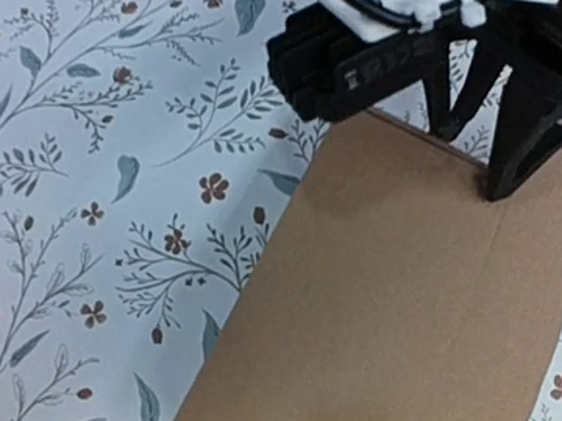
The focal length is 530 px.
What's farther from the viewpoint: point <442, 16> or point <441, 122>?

point <441, 122>

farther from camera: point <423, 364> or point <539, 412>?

point <539, 412>

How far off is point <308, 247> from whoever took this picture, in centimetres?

22.4

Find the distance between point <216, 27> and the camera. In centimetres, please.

32.0

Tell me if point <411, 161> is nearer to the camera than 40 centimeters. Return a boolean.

true

